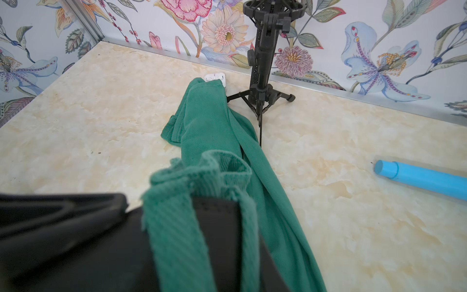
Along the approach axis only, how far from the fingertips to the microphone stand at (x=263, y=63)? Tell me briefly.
Roughly 21 cm ahead of the tips.

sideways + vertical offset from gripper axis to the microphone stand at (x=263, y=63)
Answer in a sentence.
You'd move 5 cm to the right and 7 cm up.

